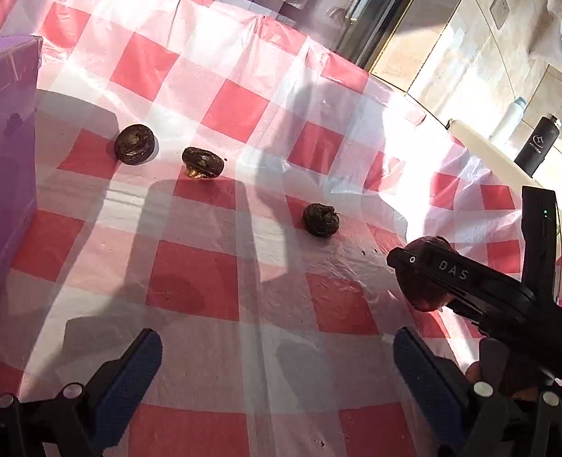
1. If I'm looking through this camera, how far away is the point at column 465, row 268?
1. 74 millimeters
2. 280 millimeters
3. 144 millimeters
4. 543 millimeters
3.
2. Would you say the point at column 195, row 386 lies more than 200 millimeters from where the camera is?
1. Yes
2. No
2.
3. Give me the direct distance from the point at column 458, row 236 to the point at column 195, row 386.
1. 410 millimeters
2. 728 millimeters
1.
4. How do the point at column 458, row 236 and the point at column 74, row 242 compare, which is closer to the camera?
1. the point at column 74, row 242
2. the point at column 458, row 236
1.
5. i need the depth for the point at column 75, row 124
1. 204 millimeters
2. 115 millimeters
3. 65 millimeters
1.
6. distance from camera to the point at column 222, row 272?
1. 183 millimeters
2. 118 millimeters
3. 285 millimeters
1.
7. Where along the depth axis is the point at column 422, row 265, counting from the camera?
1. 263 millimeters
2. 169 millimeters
2.
